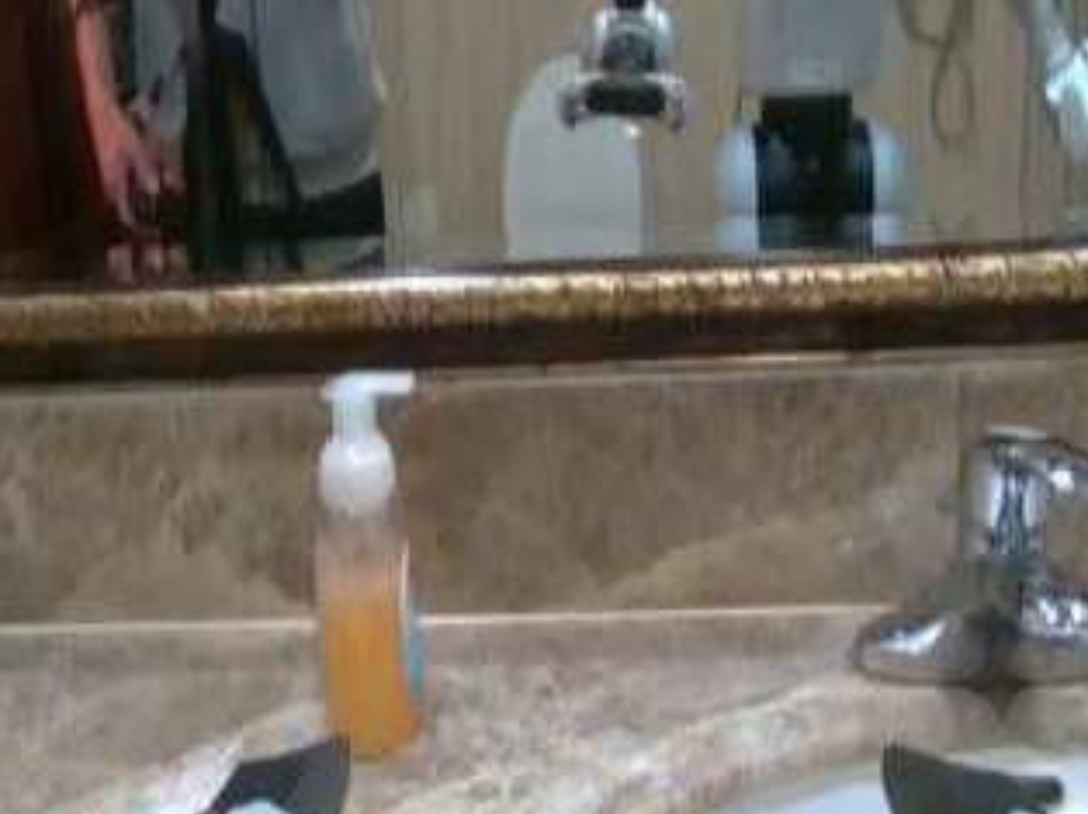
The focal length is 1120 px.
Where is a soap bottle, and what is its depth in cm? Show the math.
Position in the image: (375, 639)
Opposite edges: (315, 569), (405, 566)
Size in pixels = √((405 - 315)² + (569 - 566)²) = 90 px
True size ≈ 4.9 cm
Distance = focal length · true size / size in pixels = 1120 · 4.9 / 90 = 61.0 cm
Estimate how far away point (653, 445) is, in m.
0.71
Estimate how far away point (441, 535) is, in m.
0.73
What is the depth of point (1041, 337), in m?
0.69
